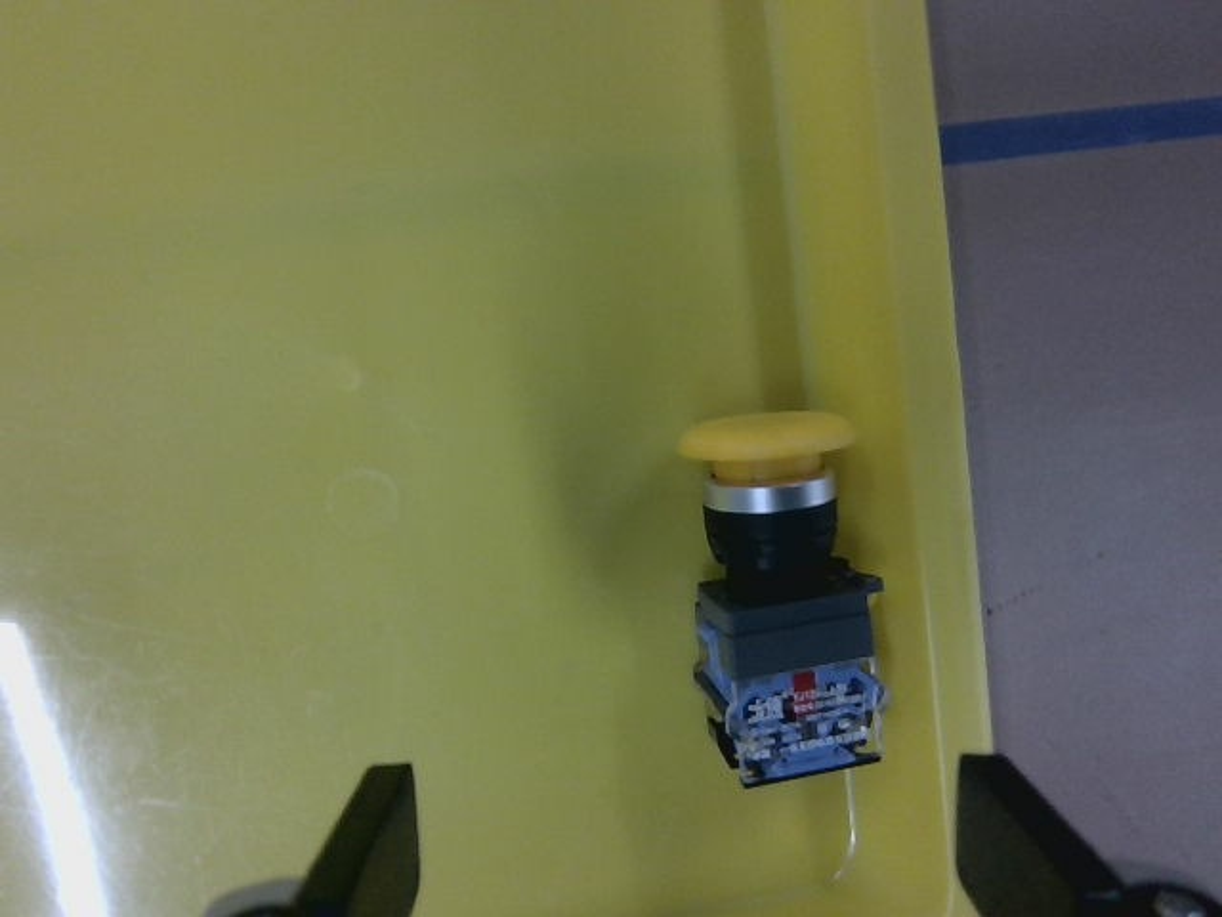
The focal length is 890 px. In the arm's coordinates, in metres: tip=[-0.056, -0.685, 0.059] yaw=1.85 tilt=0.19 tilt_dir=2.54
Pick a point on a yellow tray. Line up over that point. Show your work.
Yellow tray: pixel (379, 287)
Where the gripper would land: (632, 701)
Error right in the picture ≈ -0.057 m
Error up in the picture ≈ 0.099 m
Picture right, in the arm's axes = (cos(yaw), sin(yaw)) = (cos(1.85), sin(1.85)) = (-0.276, 0.961)
Picture up, in the arm's axes = (-sin(yaw), cos(yaw)) = (-0.961, -0.276)
Move = error right × picture right + error up × picture up = -0.057 × (-0.276, 0.961) + 0.099 × (-0.961, -0.276) = (-0.079, -0.082) m
Goal = tip + move = (-0.056, -0.685) + (-0.079, -0.082) = (-0.135, -0.767) m
Length of the move = √((-0.079)² + (-0.082)²) = 0.114 m
Lined up already (within 0.02 m)? 0.114 ≥ 0.02, so no
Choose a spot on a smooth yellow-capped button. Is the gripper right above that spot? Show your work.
Smooth yellow-capped button: pixel (774, 447)
Where the gripper would land: (632, 701)
Error right in the picture ≈ 0.026 m
Error up in the picture ≈ 0.060 m
Picture right, in the arm's axes = (cos(yaw), sin(yaw)) = (cos(1.85), sin(1.85)) = (-0.276, 0.961)
Picture up, in the arm's axes = (-sin(yaw), cos(yaw)) = (-0.961, -0.276)
Move = error right × picture right + error up × picture up = 0.026 × (-0.276, 0.961) + 0.060 × (-0.961, -0.276) = (-0.065, 0.008) m
Goal = tip + move = (-0.056, -0.685) + (-0.065, 0.008) = (-0.121, -0.677) m
Length of the move = √((-0.065)² + 0.008²) = 0.065 m
Lined up (within 0.02 m)? 0.065 ≥ 0.02, so no
